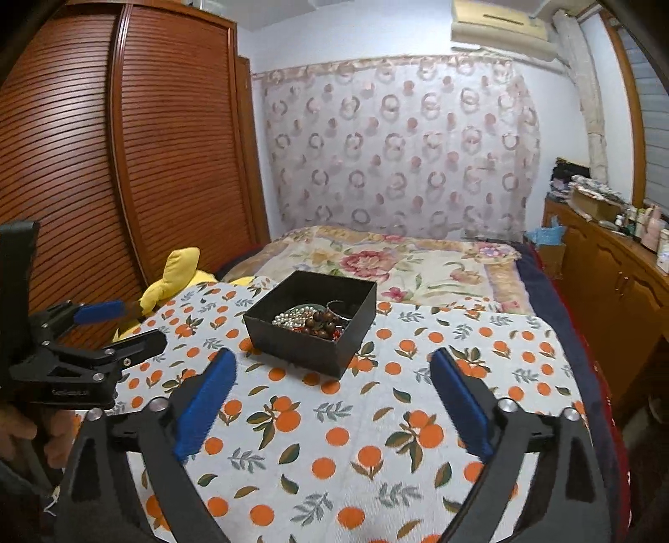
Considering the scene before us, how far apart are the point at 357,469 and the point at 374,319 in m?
0.217

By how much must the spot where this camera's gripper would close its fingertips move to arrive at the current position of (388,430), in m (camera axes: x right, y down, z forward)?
(0.051, 0.103, 0.081)

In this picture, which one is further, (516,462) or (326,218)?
(326,218)

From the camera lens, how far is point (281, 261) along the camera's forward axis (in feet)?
3.840

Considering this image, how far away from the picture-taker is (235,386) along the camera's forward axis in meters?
0.270

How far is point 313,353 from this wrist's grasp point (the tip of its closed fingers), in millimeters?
147

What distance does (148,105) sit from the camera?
603 mm

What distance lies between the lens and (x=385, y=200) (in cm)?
201.6

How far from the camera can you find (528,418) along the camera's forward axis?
0.055 meters

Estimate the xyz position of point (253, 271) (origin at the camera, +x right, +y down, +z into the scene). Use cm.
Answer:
(-34.4, -4.4, 107.3)

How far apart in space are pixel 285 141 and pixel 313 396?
225.5cm

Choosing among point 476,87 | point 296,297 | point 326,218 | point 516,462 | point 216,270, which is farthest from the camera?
point 326,218

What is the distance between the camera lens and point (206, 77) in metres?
0.823

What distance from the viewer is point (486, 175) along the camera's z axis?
161.7 centimetres

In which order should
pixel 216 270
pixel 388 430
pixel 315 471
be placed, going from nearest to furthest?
pixel 315 471, pixel 388 430, pixel 216 270

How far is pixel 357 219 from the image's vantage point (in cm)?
216.6

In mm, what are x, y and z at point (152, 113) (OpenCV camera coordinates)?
(-689, -641, 637)

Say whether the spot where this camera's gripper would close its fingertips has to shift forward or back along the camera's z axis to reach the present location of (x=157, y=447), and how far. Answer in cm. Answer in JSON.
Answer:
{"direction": "back", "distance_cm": 8.1}

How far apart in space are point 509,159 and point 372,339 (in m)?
2.006

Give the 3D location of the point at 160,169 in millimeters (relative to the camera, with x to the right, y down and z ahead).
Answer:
(-664, -432, 757)

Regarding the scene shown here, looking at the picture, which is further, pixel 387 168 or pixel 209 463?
pixel 387 168

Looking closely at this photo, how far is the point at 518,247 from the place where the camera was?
1177mm

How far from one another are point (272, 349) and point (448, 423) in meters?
0.218

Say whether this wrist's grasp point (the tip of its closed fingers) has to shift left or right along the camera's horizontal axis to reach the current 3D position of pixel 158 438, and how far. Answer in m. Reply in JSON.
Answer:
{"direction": "left", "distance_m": 0.052}

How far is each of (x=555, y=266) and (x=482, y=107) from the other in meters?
1.275

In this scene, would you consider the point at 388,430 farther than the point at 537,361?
No

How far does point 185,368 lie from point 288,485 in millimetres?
216
